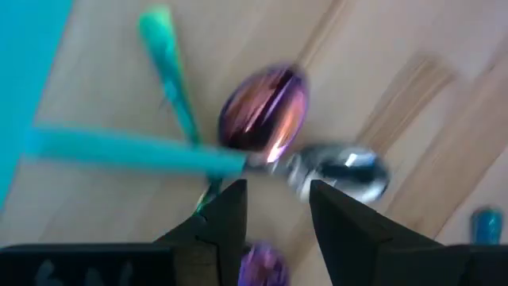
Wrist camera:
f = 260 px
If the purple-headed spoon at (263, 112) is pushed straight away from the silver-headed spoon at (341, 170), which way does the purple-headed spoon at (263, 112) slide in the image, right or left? left
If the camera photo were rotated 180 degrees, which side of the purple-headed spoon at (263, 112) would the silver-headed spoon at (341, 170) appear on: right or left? left
